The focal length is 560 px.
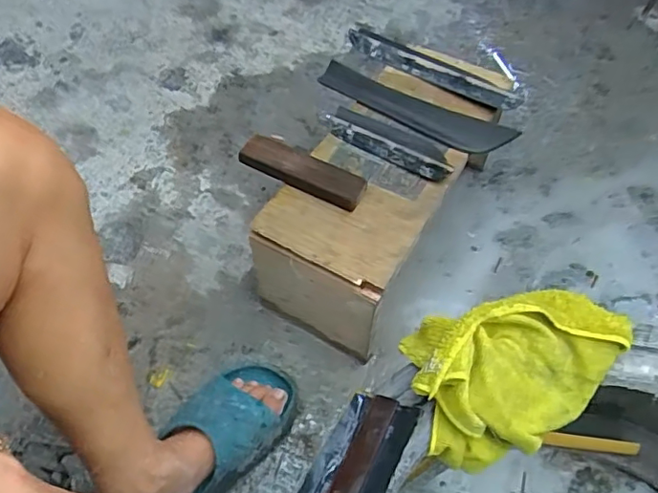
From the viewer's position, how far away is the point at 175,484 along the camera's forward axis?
578 millimetres

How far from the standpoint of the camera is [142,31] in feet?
3.880

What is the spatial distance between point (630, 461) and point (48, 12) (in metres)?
1.344

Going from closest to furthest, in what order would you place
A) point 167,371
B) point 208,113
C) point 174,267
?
1. point 167,371
2. point 174,267
3. point 208,113

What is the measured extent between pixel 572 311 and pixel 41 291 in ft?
1.472

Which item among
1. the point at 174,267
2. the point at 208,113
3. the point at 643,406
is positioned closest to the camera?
the point at 643,406

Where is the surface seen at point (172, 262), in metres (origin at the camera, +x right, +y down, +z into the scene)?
(-0.238, 0.024, 0.847)

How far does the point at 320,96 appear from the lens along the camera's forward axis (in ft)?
3.328

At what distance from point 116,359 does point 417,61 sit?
568 millimetres

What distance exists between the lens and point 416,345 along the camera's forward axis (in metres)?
0.521

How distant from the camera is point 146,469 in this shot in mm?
554

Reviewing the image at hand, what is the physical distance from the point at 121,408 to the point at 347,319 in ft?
0.891

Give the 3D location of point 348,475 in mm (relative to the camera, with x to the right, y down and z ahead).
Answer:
(16, 182, 442)

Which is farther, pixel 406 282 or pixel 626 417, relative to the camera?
pixel 406 282

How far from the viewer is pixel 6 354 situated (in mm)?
445

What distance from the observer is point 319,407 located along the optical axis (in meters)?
0.714

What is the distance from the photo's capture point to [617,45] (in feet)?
3.569

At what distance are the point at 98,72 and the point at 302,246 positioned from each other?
0.713 meters

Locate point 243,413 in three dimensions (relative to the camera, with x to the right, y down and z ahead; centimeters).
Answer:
(-9.9, 19.3, 64.2)

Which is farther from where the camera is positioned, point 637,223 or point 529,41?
point 529,41

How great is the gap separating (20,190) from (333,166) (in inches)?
14.64

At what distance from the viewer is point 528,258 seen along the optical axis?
836 mm

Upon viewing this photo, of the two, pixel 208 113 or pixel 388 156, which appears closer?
pixel 388 156
